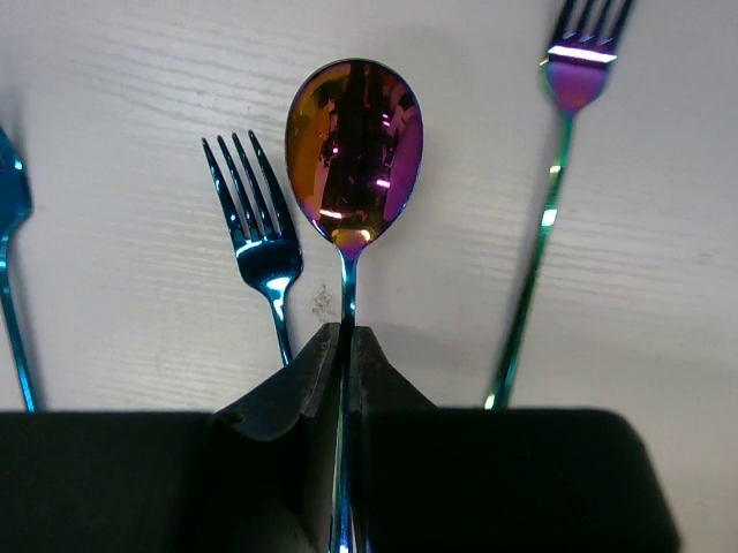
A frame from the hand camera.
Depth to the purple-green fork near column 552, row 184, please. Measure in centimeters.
Approximately 15.8 centimeters.
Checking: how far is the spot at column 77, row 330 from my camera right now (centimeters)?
Approximately 17.0 centimeters.
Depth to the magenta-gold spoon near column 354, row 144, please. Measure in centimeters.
Approximately 12.4 centimeters.
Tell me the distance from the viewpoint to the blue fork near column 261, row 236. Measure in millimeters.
Approximately 161 millimeters.
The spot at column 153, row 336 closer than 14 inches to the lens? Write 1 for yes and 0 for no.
1
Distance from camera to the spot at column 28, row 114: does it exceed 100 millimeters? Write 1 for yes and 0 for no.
1
